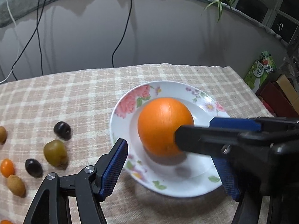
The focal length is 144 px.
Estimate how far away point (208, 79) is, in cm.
34.5
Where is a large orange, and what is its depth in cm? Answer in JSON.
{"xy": [165, 125], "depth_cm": 13.3}
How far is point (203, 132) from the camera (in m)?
0.087
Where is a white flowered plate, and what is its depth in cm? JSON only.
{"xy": [195, 188], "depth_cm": 13.3}
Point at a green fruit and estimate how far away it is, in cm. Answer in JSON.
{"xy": [55, 152], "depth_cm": 11.8}
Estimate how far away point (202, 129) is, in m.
0.087
